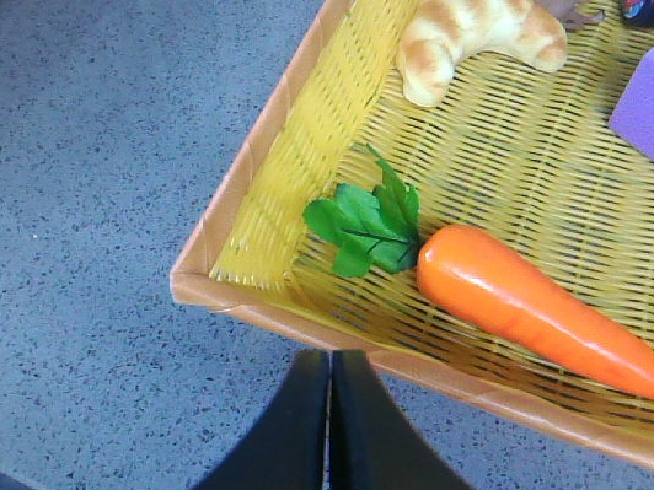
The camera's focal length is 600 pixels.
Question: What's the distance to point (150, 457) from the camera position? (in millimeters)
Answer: The depth is 285 mm.

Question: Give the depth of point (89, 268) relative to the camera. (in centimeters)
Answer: Close to 32.8 cm.

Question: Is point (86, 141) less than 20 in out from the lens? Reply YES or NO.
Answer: YES.

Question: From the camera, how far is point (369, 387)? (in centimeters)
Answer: 9.6 cm from the camera.

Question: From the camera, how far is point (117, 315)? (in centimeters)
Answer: It's 31.6 cm away.

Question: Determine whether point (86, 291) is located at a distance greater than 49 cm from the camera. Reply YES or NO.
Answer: NO.

